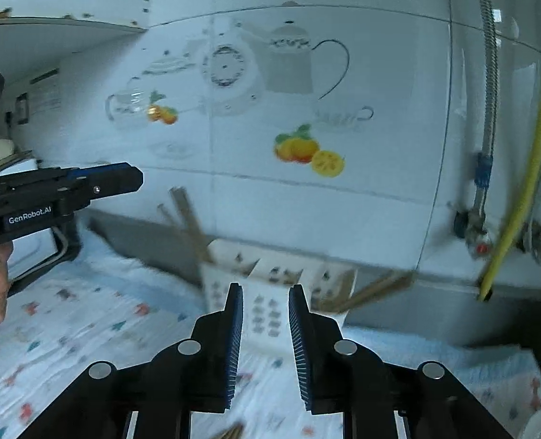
The range offset of the patterned cloth at (82, 324) beyond the printed holder box at (263, 291) is 6.8 centimeters.
The distance between the lens and point (232, 10) is 33.7 centimeters.
The camera sees point (381, 341) at a depth of 40.6 centimeters.
Measured from the camera, the closer of point (79, 186) and point (211, 381) is point (211, 381).
The printed holder box at (263, 291) and the patterned cloth at (82, 324) sit about 33.4 centimeters from each other.
The depth of point (190, 194) is 47.5 centimeters.
